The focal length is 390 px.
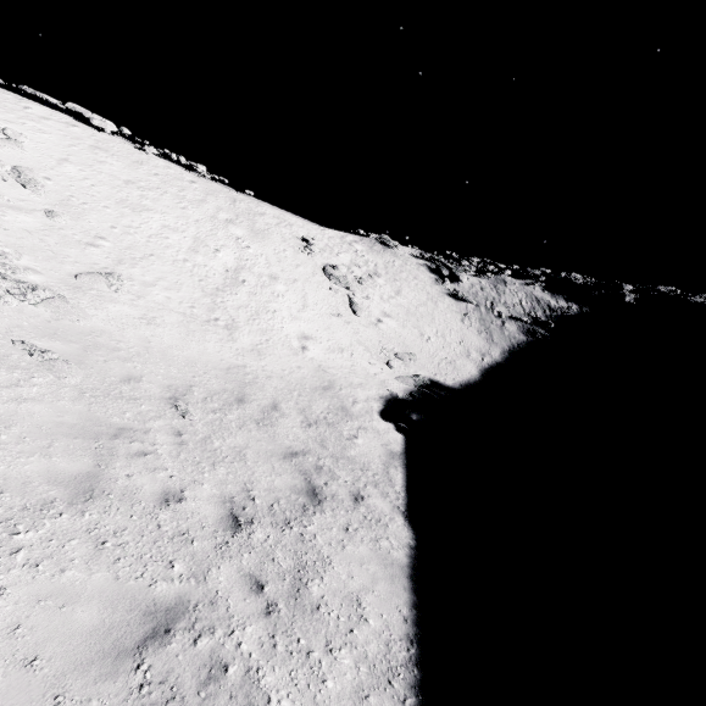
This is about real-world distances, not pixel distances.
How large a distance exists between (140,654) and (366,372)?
621 inches

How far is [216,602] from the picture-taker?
469 cm

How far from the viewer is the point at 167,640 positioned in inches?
156

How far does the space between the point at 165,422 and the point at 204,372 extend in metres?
3.31

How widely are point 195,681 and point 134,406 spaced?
6229mm

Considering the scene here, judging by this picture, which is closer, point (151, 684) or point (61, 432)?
point (151, 684)

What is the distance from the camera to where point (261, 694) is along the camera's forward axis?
12.5ft

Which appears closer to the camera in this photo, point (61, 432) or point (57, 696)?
point (57, 696)

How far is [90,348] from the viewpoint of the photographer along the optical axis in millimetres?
9656

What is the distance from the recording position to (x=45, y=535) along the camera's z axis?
459 cm

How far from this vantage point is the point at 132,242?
17.3 m

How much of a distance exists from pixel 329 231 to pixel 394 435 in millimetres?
25972

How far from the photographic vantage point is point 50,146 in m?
18.9

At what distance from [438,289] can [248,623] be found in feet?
106

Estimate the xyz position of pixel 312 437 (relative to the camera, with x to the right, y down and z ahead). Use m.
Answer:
(-1.18, 2.47, 11.51)

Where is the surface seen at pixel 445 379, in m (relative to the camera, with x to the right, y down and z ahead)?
(5.28, 1.51, 22.24)

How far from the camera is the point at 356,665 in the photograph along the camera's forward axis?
14.9 ft

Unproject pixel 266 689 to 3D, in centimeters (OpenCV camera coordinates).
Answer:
(-85, 330, 386)

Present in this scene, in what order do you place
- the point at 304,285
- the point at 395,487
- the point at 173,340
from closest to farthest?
the point at 395,487 → the point at 173,340 → the point at 304,285

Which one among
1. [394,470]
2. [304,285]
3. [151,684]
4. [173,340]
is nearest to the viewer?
[151,684]

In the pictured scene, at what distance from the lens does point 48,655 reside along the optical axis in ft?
11.1

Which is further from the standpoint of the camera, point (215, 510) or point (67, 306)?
point (67, 306)

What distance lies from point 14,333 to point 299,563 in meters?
7.96
